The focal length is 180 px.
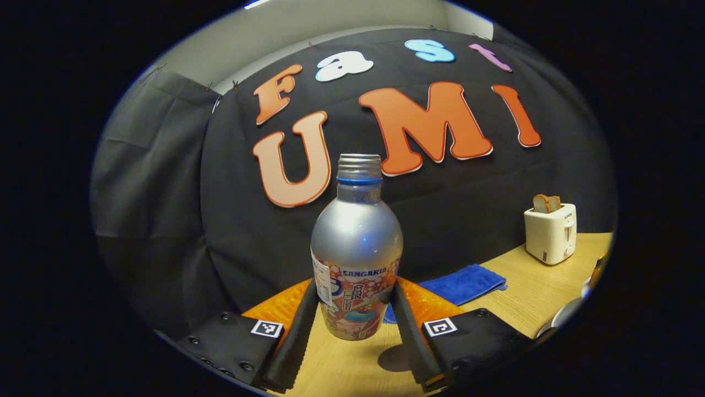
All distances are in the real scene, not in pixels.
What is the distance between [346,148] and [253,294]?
77.0 centimetres

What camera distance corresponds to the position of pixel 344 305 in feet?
0.340

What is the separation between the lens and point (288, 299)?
0.098 m

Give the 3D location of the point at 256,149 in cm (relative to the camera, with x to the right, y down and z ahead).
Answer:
(-37.3, -23.2, 59.5)

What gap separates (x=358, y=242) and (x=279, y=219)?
530 millimetres

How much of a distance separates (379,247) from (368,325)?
9.5 centimetres

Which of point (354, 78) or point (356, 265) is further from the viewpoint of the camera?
point (354, 78)

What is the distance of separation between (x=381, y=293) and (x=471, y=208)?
48.7 centimetres

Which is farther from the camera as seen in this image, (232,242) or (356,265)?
(232,242)

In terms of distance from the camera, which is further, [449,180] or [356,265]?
[449,180]

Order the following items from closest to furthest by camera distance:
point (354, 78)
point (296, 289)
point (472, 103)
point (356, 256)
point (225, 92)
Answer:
point (356, 256)
point (296, 289)
point (472, 103)
point (354, 78)
point (225, 92)

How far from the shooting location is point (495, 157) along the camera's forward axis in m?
0.393

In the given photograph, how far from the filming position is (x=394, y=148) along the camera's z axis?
1.534 feet

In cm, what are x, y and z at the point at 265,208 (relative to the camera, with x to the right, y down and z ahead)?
(-30.3, 2.8, 57.0)

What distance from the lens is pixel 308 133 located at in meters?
0.533

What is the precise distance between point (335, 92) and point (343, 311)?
2.264ft

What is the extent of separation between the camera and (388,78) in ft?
1.569

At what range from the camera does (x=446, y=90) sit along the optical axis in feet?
1.372

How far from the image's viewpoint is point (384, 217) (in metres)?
0.100

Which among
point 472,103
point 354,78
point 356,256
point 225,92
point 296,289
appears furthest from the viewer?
point 225,92

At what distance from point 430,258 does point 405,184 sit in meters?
0.267

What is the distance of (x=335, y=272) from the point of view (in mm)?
95

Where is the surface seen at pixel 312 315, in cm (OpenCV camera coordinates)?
(-2.8, 9.3, 10.0)
